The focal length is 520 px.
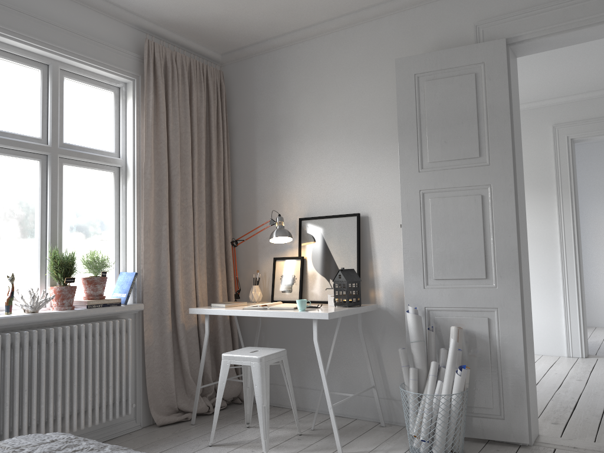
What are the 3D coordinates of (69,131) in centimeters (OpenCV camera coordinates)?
(-148, -59, 332)

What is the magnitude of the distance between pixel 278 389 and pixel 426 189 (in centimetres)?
186

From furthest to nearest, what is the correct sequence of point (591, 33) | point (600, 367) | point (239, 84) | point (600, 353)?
point (600, 353) > point (600, 367) > point (239, 84) > point (591, 33)

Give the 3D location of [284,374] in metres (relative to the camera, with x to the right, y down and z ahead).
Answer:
(-0.11, 0.94, 3.28)

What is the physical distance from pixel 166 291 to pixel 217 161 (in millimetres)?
1157

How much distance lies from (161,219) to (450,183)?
1.92 metres

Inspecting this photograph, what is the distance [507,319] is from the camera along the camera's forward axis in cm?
299

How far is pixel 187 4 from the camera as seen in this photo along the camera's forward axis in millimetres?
3469

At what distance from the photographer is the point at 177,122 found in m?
3.75

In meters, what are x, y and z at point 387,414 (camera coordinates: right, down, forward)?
(0.56, 1.25, 3.43)

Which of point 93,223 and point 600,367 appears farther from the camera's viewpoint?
point 600,367

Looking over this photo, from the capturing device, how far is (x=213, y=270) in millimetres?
3956

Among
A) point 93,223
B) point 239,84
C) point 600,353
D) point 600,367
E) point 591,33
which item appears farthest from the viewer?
point 600,353

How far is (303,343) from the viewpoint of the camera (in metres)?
3.81

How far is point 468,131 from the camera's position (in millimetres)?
3138

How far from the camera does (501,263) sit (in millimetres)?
3018

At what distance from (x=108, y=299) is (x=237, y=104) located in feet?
6.25

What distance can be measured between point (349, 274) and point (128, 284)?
143cm

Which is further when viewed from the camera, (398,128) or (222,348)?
(222,348)

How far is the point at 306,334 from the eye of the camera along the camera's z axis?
3806mm

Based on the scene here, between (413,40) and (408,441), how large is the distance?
99.4 inches

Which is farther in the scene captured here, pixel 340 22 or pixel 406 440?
pixel 340 22

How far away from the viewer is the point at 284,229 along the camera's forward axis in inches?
145
